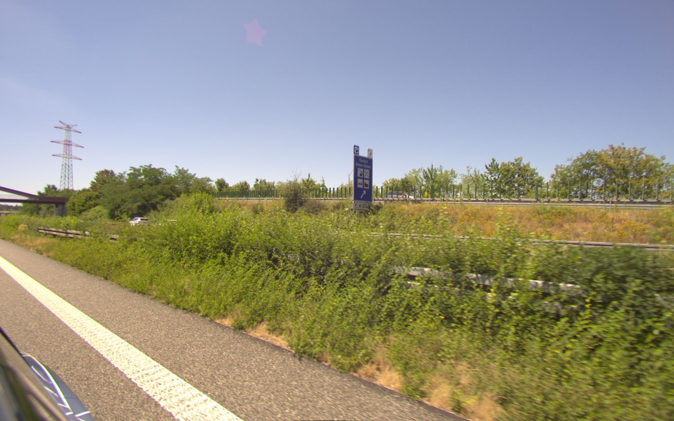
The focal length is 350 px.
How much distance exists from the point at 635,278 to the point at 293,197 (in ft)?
132

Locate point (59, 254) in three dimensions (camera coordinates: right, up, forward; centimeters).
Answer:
(-928, -151, 1195)

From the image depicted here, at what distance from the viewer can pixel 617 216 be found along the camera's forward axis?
69.0 feet

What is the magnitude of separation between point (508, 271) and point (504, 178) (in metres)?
34.6

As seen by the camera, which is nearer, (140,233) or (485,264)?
(485,264)

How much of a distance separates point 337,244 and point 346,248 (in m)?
0.19

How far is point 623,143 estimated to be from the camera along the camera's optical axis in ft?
98.8

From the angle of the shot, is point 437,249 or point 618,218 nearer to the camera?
point 437,249

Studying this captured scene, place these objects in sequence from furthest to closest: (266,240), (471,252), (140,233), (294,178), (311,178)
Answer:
(311,178), (294,178), (140,233), (266,240), (471,252)

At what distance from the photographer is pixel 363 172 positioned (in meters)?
33.9

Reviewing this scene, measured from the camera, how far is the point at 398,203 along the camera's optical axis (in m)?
32.5

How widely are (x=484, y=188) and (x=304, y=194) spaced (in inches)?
812

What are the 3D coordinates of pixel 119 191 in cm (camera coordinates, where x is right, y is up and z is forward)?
(-4362, 367, 7206)

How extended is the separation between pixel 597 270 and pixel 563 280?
0.96 ft

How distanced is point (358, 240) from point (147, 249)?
661 centimetres

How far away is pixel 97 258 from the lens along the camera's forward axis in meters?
9.79

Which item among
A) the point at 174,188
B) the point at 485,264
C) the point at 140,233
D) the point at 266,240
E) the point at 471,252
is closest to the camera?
the point at 485,264

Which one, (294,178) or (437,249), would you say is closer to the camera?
(437,249)

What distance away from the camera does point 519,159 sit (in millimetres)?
34936

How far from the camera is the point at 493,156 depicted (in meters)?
35.1

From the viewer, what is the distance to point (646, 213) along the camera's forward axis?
2073 cm

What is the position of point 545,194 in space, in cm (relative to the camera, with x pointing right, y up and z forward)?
(1939, 130, 3175)

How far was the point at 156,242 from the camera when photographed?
29.4 feet
